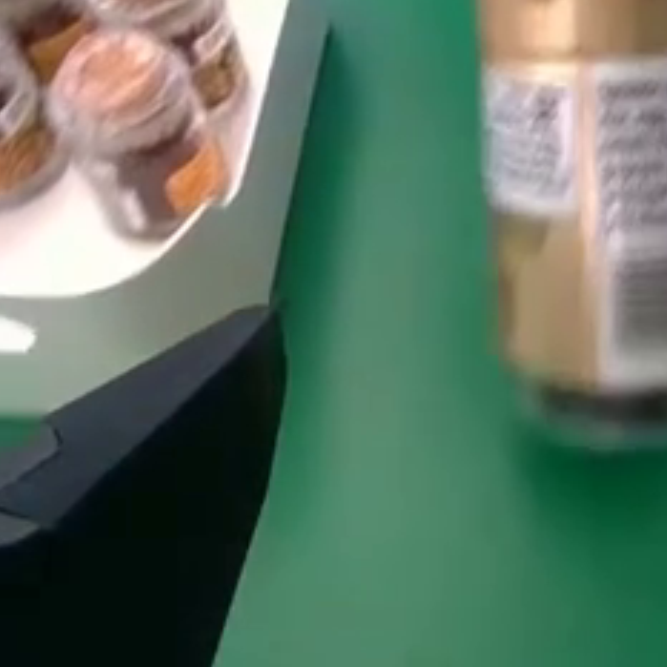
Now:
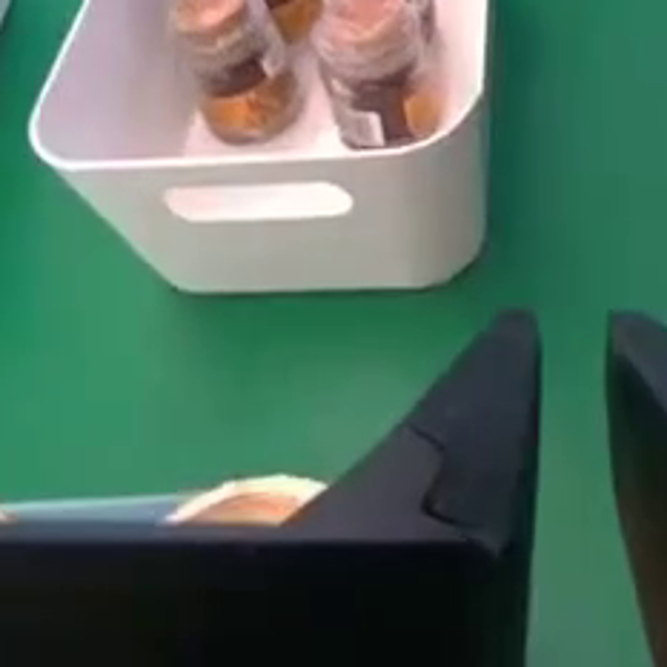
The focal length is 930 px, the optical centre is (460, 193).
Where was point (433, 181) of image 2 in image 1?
[147, 318]
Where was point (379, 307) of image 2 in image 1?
hidden
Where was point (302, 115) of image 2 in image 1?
[63, 176]
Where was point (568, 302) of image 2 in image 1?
[346, 453]
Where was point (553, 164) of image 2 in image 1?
[358, 263]
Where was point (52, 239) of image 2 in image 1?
out of view
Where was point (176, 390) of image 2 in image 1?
out of view
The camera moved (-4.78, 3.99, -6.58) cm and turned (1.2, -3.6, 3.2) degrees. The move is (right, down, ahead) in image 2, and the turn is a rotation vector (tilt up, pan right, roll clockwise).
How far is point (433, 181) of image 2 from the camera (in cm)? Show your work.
In image 1: (147, 318)
Lens distortion: small
Without the rotation = (147, 318) rotated by (-1.2, 3.6, -3.2) degrees = (218, 351)
Shift in x = 218 - 433 = -215 px
Pixels from centre = 218 - 460 = -242 px
Depth = (focal length * move right - pixels from centre * move ahead) / shift = (930 * (-4.78) - (-242) * (-6.58)) / (-215) = (-4445.4 - 1592.36) / (-215) = -6037.76 / (-215) = 28.1 cm
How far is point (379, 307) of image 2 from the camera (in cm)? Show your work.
In image 1: hidden, so can't triangulate
Estimated depth ~ 32.5 cm
